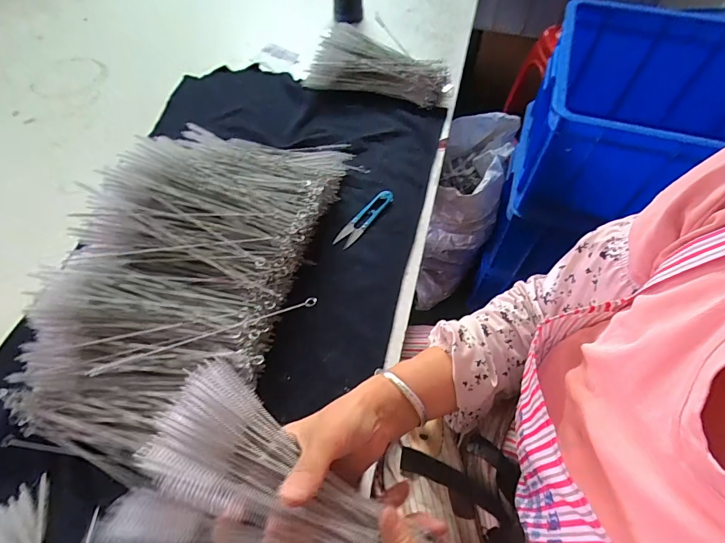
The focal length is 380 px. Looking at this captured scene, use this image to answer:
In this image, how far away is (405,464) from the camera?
41.9cm

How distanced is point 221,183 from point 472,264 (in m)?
0.802

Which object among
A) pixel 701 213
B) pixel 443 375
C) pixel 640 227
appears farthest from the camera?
pixel 443 375

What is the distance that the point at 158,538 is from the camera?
0.242 m

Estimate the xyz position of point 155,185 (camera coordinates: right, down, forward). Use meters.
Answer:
(-0.246, -0.103, 0.452)

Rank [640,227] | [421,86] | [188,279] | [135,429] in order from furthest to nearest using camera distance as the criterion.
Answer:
[421,86], [188,279], [135,429], [640,227]

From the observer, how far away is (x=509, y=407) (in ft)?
1.289

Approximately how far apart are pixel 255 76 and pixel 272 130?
19.0 centimetres

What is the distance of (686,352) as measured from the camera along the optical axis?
0.189m

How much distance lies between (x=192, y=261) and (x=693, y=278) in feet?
1.432

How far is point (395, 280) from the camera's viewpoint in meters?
0.506

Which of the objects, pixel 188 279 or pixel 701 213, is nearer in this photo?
pixel 701 213

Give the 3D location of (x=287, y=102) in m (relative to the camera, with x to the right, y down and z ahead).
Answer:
(-0.140, -0.315, 0.706)

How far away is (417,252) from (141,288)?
1.109ft

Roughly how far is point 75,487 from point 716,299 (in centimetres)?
52.9

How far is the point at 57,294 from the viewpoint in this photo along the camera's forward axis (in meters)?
0.404

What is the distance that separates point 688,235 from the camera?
22.0cm

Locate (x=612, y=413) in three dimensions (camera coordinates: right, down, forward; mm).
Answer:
(145, 83, 221)

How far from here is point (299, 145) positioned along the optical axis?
0.640 meters

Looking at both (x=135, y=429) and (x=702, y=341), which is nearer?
(x=702, y=341)

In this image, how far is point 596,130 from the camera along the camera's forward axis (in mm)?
585

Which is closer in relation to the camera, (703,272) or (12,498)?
(703,272)

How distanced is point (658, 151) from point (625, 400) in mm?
544
